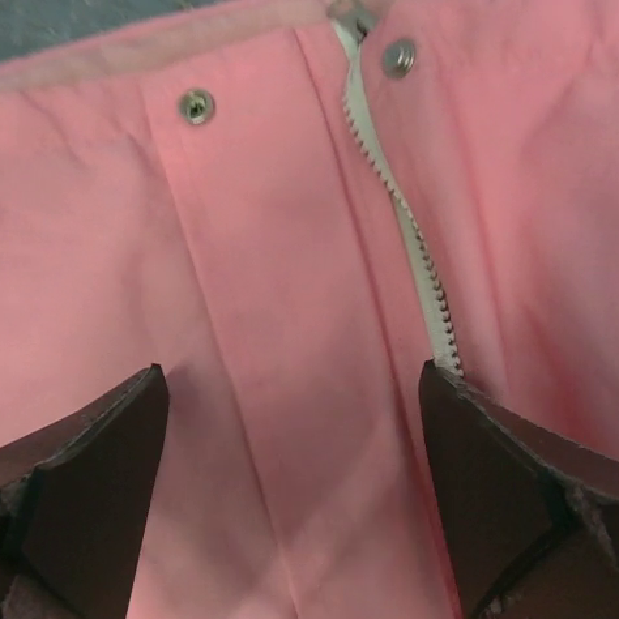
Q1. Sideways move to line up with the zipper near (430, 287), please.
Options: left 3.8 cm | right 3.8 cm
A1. right 3.8 cm

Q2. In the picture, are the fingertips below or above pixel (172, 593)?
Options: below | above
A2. above

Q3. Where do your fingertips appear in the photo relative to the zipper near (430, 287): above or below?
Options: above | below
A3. below

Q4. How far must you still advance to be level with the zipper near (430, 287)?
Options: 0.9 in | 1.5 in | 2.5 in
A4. 0.9 in

